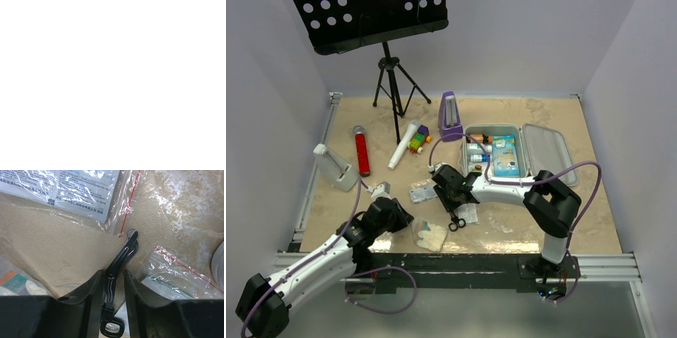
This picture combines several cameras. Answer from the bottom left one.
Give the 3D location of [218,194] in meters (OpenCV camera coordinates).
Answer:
(0.086, -0.052, 0.114)

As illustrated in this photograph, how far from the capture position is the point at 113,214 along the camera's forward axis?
123mm

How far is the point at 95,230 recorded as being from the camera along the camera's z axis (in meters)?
0.13

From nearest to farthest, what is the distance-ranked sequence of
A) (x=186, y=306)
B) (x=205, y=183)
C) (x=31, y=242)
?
(x=186, y=306) → (x=205, y=183) → (x=31, y=242)

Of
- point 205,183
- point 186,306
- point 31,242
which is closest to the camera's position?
point 186,306

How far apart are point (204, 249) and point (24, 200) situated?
179 mm

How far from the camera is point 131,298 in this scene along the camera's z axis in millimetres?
74

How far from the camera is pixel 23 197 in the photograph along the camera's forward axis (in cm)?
11.7

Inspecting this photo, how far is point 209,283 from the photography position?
14.7 cm

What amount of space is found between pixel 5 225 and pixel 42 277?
6.7 cm

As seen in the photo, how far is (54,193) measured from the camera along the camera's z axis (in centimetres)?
11.5

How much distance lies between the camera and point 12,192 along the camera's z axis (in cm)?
11.4

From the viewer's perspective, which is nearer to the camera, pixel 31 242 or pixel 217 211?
pixel 217 211

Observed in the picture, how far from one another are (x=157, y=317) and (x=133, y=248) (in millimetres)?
100

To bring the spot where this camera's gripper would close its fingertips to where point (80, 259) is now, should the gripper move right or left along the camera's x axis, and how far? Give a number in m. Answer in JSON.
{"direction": "left", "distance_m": 0.036}

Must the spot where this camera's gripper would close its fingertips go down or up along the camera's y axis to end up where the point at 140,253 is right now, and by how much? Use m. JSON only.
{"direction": "up", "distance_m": 0.021}

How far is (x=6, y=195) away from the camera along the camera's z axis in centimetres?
12.7

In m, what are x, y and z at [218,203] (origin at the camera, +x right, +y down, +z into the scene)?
(0.089, -0.045, 0.116)

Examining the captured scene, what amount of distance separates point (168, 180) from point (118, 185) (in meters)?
0.04

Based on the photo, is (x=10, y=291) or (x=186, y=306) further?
(x=10, y=291)

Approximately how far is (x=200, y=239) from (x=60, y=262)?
0.475ft

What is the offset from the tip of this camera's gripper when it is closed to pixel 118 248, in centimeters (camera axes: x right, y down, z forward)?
(0.5, -2.6, -0.9)

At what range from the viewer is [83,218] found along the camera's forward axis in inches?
5.11

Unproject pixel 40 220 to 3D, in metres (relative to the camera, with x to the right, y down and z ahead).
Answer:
(-0.074, -0.035, 0.135)

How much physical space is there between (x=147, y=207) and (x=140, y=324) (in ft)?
0.32

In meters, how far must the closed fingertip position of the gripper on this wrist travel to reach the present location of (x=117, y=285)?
0.02

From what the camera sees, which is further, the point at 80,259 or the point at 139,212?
the point at 80,259
